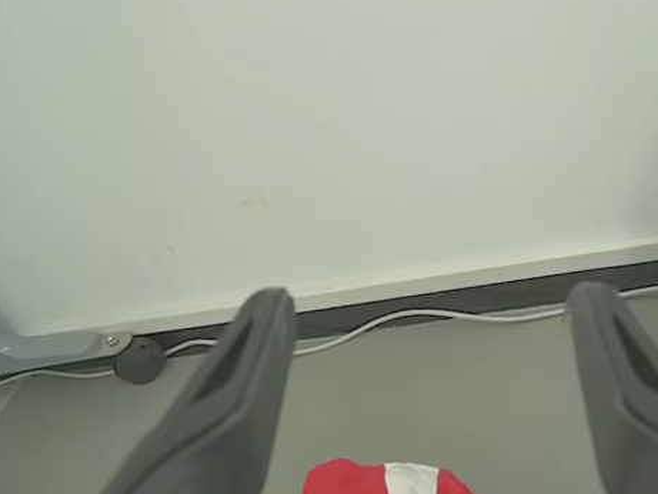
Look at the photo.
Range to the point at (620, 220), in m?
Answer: 0.694 m
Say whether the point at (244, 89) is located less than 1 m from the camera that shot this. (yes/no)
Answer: yes
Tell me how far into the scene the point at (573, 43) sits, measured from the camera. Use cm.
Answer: 60.3 cm
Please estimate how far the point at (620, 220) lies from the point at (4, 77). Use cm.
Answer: 62.5 cm
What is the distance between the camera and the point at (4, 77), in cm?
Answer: 72.0 cm
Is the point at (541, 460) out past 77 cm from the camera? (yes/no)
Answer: no
